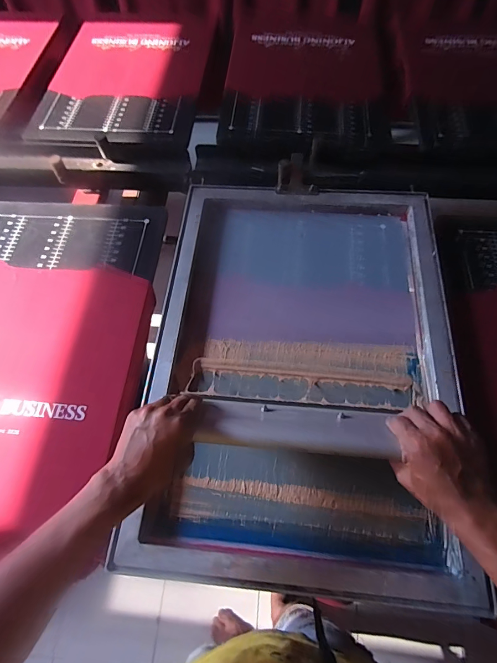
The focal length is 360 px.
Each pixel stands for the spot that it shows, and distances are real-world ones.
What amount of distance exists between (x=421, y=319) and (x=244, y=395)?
0.315 m

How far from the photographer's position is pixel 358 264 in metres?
0.663

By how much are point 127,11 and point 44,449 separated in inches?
62.97

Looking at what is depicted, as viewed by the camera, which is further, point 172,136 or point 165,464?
point 172,136

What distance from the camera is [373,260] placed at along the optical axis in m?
0.661

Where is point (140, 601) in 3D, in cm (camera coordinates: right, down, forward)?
(-32.5, 81.4, 109.0)

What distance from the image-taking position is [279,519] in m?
0.486

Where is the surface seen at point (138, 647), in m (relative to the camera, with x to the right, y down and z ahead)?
(-0.316, 0.910, 1.039)

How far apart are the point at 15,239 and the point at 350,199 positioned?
65.6cm

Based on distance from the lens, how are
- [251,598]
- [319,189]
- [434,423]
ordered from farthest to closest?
[251,598] → [319,189] → [434,423]

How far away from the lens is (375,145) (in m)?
0.797

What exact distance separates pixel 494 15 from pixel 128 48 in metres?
1.226

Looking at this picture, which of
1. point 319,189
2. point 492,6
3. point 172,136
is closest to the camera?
point 319,189

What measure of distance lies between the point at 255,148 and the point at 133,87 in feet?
1.328

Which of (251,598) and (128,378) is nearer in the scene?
(128,378)

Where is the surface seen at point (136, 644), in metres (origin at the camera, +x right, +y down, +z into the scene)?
(-0.322, 0.904, 1.043)

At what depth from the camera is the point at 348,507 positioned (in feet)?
1.598

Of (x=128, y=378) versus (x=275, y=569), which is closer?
(x=275, y=569)

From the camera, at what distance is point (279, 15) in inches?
53.35

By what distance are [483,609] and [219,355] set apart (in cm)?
45.9

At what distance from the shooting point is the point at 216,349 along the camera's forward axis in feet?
1.958

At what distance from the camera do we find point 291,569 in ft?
1.465

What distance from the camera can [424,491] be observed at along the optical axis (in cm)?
36.6
